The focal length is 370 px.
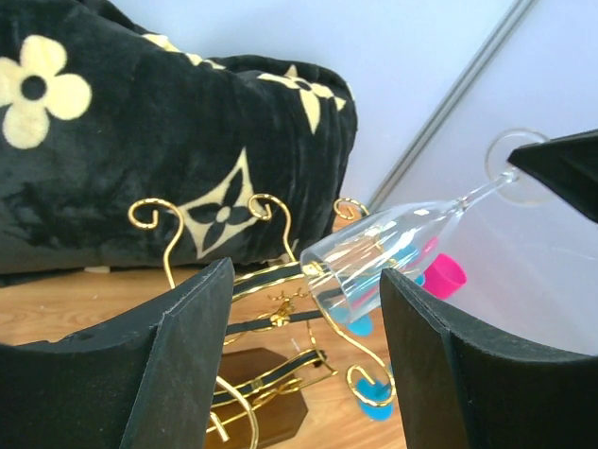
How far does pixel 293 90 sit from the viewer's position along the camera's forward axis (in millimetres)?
597

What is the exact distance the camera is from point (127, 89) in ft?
1.432

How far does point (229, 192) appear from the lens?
51.6 centimetres

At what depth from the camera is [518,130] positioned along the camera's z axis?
771 mm

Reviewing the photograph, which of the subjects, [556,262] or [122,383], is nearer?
[122,383]

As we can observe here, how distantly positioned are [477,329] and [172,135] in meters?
0.445

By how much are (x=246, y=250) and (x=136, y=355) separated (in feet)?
1.735

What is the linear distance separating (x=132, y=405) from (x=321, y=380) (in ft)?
1.909

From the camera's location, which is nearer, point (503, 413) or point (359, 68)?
point (503, 413)

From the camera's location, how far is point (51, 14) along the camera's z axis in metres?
0.417

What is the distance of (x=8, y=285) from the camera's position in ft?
1.617

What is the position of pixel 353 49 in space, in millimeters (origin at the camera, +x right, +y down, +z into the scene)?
(110, -349, 735)

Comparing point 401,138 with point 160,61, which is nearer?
point 160,61

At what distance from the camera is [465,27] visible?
0.788 metres

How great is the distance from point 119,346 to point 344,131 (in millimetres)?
626

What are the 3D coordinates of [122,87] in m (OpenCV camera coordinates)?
(-0.207, -0.161, 0.434)

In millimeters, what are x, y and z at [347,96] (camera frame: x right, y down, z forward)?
(92, -243, 704)

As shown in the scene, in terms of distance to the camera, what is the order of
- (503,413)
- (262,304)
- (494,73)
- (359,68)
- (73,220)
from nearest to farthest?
(503,413)
(73,220)
(262,304)
(359,68)
(494,73)

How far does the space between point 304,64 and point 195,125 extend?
1.010 feet

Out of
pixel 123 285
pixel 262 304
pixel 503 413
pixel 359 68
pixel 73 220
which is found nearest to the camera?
pixel 503 413

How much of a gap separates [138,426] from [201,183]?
0.441m

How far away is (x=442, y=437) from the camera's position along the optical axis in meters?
0.081

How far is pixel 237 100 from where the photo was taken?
52.8 cm
